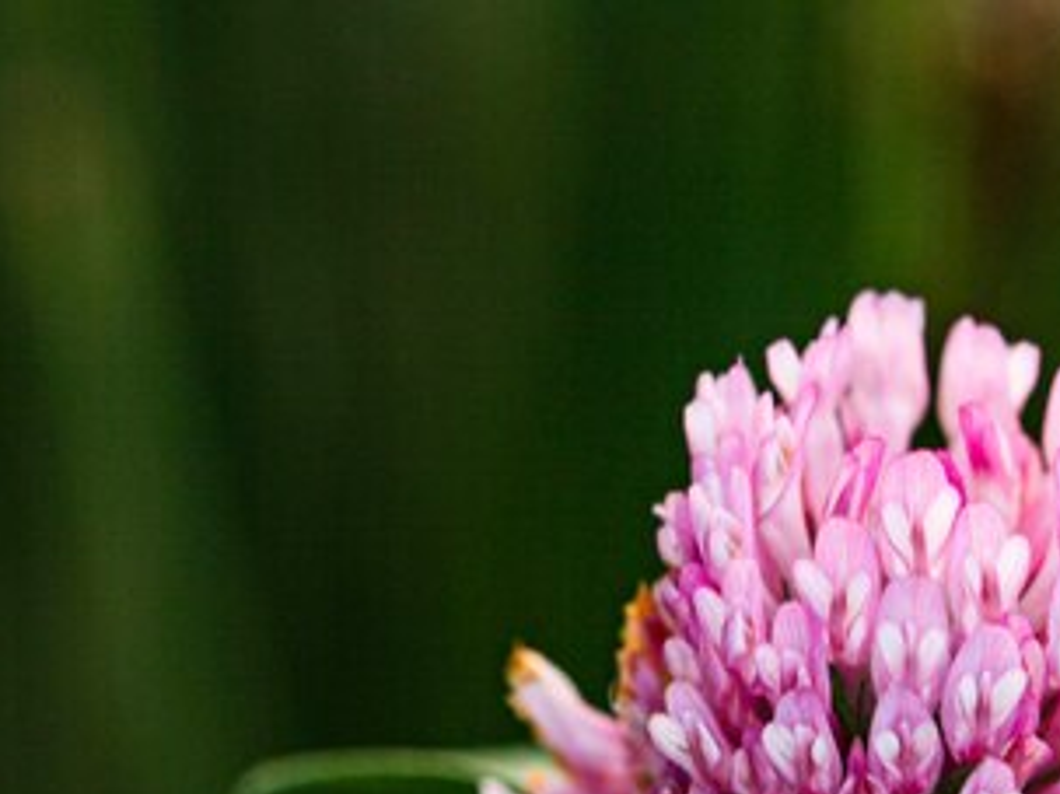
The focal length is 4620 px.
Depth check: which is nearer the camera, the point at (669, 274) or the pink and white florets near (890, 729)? pink and white florets near (890, 729)
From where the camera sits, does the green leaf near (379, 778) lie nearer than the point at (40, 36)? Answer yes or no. Yes.
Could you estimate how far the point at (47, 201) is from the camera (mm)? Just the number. 236
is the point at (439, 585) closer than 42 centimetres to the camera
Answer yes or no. Yes.
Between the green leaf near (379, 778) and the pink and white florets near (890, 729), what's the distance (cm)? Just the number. 3.1
